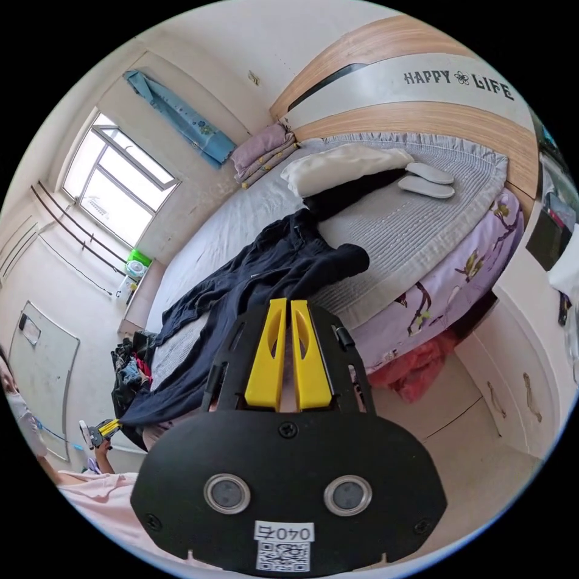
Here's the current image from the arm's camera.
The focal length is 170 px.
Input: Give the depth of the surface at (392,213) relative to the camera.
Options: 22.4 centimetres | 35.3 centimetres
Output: 35.3 centimetres
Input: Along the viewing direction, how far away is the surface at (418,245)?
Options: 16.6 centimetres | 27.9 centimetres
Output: 27.9 centimetres
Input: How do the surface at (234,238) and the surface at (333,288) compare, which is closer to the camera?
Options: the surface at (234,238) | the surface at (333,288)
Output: the surface at (333,288)
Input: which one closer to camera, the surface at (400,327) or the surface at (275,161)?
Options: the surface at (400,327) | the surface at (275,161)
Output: the surface at (400,327)
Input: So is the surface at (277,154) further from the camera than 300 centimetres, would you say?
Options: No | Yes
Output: No
